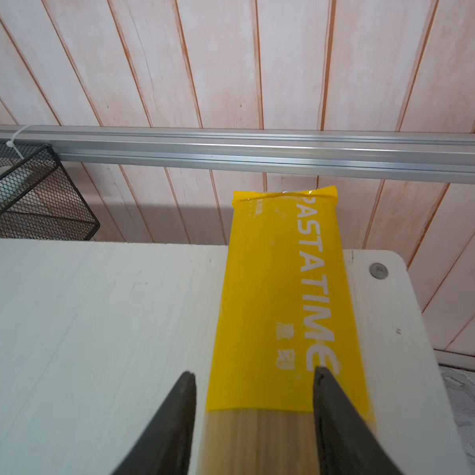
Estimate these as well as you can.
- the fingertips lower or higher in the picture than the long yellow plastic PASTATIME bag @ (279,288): Lower.
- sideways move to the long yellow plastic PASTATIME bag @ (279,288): 1.9 centimetres to the right.
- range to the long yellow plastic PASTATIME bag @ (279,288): 15.7 centimetres.
